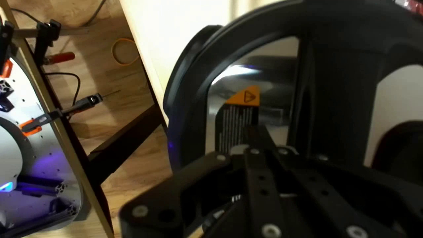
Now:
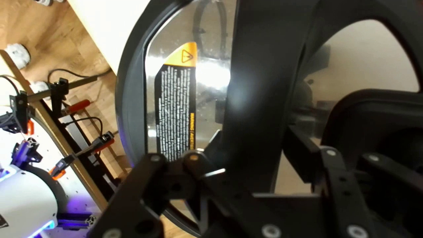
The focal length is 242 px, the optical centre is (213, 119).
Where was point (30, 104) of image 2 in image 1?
[13, 41]
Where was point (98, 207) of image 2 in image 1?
[74, 174]
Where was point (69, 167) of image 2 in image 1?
[48, 124]
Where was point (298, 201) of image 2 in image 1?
on the gripper
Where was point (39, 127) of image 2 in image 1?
[19, 71]
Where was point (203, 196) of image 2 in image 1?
on the gripper
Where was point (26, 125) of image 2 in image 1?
[3, 65]
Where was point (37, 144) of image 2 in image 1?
[11, 91]
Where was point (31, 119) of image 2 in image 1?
[10, 58]
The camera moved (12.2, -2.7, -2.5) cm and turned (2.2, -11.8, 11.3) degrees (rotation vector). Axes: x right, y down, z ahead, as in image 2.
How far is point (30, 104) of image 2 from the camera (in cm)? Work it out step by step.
Same point in image 1: (13, 41)
Lens distortion: small
Without the rotation = (13, 41) rotated by (-2.2, 11.8, -11.3) degrees = (78, 91)
Shift in x = 78 - 30 = 48 px
Pixels from centre = 78 - 213 = -135 px
Depth = (focal length × move right - pixels from centre × move ahead) / shift = (242 × 12.2 - (-135) × (-2.5)) / 48 = (2952.4 - 337.5) / 48 = 2614.9 / 48 = 54.5 cm
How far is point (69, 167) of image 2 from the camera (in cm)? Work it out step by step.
Same point in image 1: (48, 124)
Lens distortion: small
Without the rotation = (48, 124) rotated by (-2.2, 11.8, -11.3) degrees = (117, 157)
Shift in x = 117 - 69 = 48 px
Pixels from centre = 117 - 213 = -96 px
Depth = (focal length × move right - pixels from centre × move ahead) / shift = (242 × 12.2 - (-96) × (-2.5)) / 48 = (2952.4 - 240) / 48 = 2712.4 / 48 = 56.5 cm
